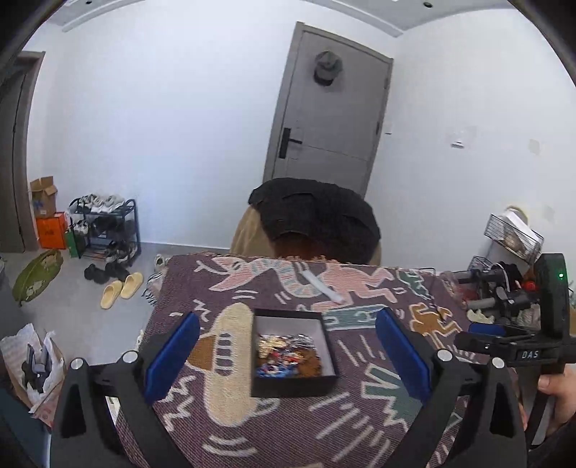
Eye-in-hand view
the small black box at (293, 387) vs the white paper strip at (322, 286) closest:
small black box
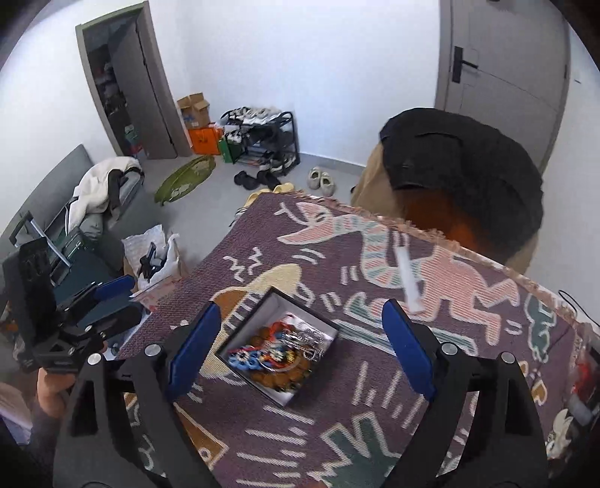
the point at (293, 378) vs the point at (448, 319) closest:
point at (293, 378)
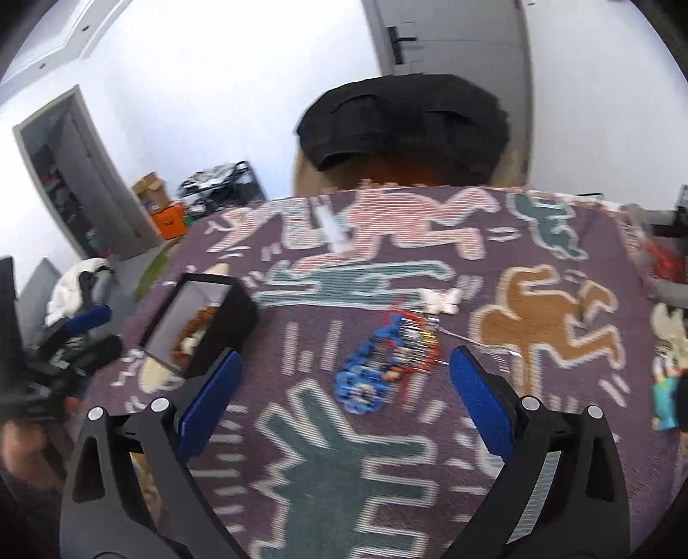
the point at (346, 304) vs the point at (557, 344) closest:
point at (557, 344)
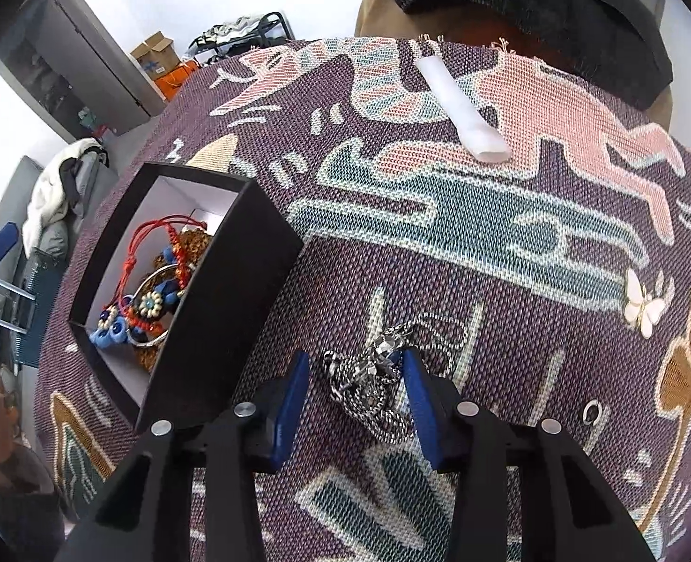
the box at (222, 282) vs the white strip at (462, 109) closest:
box
